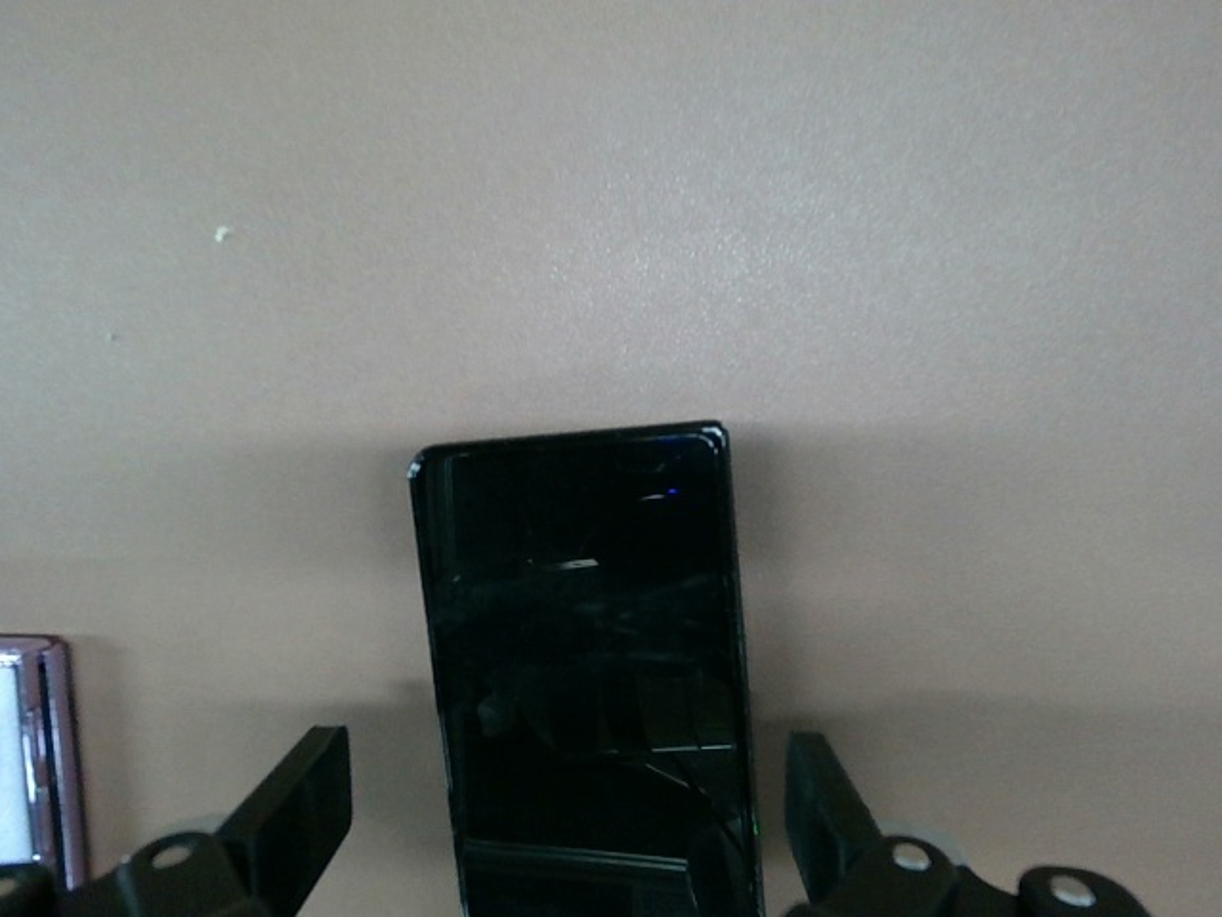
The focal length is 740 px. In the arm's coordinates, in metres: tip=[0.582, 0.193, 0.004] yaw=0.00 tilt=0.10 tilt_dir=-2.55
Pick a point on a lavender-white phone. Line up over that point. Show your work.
Lavender-white phone: pixel (39, 755)
Where the gripper would land: (570, 746)
Error right in the image ≈ -0.129 m
Error up in the image ≈ -0.006 m
Image right, in the arm's axes = (cos(yaw), sin(yaw)) = (cos(0.00), sin(0.00)) = (1.000, 0.000)
Image up, in the arm's axes = (-sin(yaw), cos(yaw)) = (0.000, 1.000)
Move = error right * image right + error up * image up = -0.129 * (1.000, 0.000) + (-0.006) * (0.000, 1.000) = (-0.129, -0.006) m
New position = tip + move = (0.582, 0.193) + (-0.129, -0.006) = (0.453, 0.187) m
Distance to move = sqrt((-0.129)^2 + (-0.006)^2) = 0.129 m
Lined up before moving (within 0.02 m)? 0.129 >= 0.02, so no
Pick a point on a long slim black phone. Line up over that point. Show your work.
Long slim black phone: pixel (583, 669)
Where the gripper would land: (570, 746)
Error right in the image ≈ 0.003 m
Error up in the image ≈ 0.018 m
Image right, in the arm's axes = (cos(yaw), sin(yaw)) = (cos(0.00), sin(0.00)) = (1.000, 0.000)
Image up, in the arm's axes = (-sin(yaw), cos(yaw)) = (0.000, 1.000)
Move = error right * image right + error up * image up = 0.003 * (1.000, 0.000) + 0.018 * (0.000, 1.000) = (0.003, 0.018) m
New position = tip + move = (0.582, 0.193) + (0.003, 0.018) = (0.585, 0.211) m
Distance to move = sqrt(0.003^2 + 0.018^2) = 0.018 m
Lined up before moving (within 0.02 m)? 0.018 < 0.02, so yes
